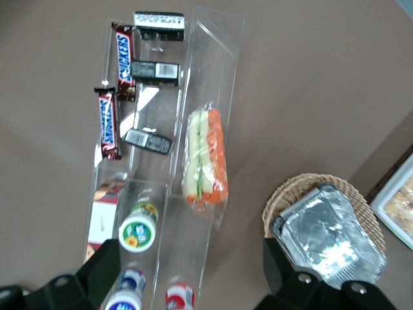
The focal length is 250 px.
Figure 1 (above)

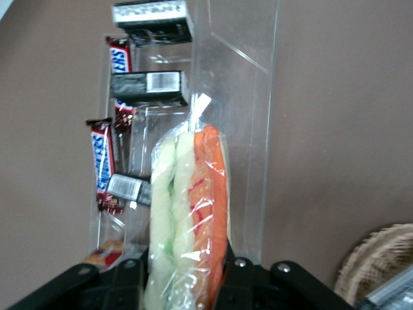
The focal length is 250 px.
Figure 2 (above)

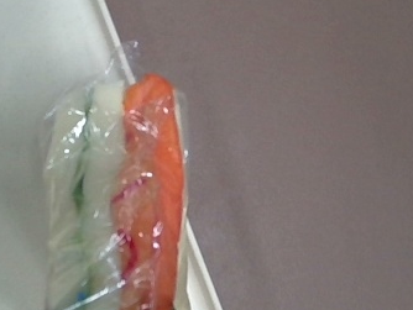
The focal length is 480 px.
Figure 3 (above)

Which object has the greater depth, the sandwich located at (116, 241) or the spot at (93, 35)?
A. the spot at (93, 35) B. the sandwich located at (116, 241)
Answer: A
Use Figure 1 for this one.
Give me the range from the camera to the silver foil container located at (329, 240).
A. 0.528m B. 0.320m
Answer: A
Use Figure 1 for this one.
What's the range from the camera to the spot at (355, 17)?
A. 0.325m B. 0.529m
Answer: B
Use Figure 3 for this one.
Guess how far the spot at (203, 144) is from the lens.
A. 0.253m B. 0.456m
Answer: A
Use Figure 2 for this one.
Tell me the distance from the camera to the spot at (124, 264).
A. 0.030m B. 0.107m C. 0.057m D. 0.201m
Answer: B
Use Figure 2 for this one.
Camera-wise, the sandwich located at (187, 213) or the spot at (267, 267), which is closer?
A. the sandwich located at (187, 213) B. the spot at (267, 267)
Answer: A
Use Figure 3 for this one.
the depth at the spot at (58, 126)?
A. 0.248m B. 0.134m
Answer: B
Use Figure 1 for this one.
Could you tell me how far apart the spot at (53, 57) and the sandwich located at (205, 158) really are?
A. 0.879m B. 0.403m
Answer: B
